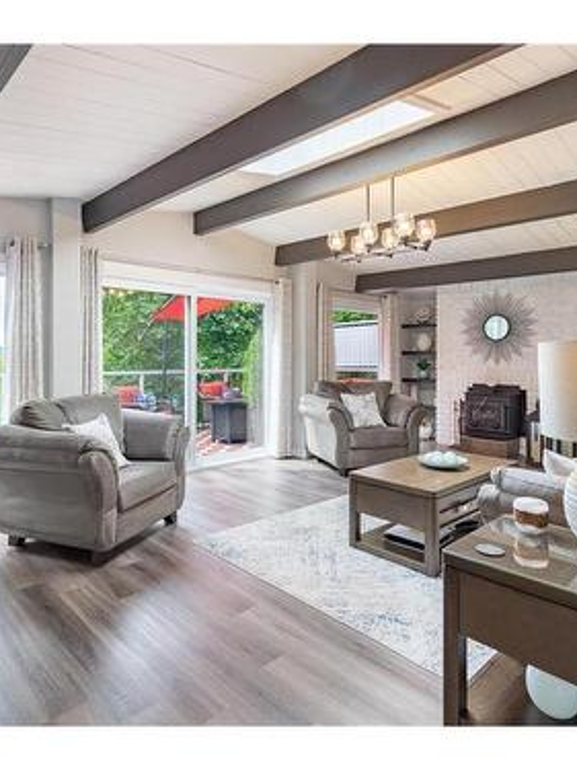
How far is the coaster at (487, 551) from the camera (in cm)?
151.1
